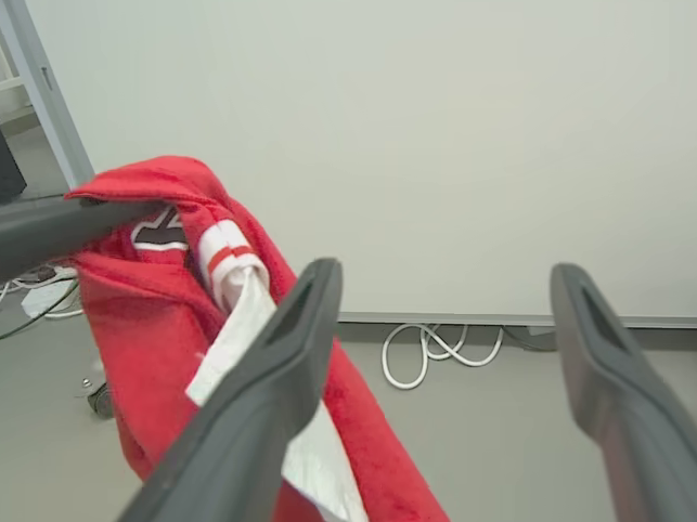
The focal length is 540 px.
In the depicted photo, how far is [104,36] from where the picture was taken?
29.88 inches

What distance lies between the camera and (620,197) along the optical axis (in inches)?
24.74

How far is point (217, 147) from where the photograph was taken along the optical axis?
2.609 feet

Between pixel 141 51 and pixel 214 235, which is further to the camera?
pixel 141 51

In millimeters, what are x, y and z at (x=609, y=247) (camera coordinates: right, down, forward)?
(352, -18, 668)

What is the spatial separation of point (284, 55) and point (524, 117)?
0.311 metres

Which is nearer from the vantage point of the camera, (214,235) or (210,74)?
(214,235)

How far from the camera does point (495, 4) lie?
56.7 cm

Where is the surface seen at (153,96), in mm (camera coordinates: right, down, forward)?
(-266, -229, 786)

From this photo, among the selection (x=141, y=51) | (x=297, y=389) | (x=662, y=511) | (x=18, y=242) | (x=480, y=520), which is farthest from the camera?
(x=141, y=51)

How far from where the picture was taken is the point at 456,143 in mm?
668

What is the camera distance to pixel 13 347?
1.157 meters

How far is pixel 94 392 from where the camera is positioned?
88.2cm

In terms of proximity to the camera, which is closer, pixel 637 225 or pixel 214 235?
pixel 214 235

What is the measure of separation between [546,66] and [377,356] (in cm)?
52.5

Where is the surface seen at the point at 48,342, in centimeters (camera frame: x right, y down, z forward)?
(-57.6, 15.8, 114.3)

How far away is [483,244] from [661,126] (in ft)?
0.913

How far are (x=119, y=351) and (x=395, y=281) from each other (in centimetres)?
64.0

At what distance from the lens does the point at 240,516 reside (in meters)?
0.068

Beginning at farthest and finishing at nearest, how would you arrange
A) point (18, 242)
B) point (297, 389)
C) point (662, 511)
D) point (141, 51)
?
point (141, 51) → point (18, 242) → point (297, 389) → point (662, 511)

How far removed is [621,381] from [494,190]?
644 mm

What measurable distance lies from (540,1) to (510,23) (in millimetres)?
40

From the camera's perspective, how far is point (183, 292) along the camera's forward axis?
18.4 centimetres
